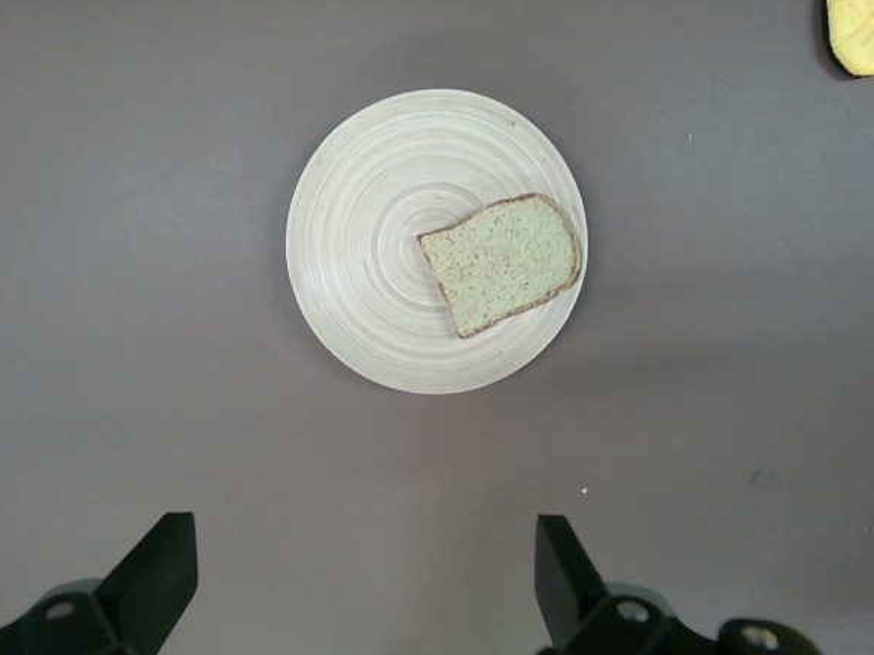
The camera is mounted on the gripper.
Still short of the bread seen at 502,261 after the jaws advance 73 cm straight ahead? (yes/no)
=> No.
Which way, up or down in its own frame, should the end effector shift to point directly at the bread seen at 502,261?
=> Up.
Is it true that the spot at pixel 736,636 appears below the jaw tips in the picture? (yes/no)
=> Yes.
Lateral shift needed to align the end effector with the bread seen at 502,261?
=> 110 mm to the right.
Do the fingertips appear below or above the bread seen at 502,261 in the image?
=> Below.
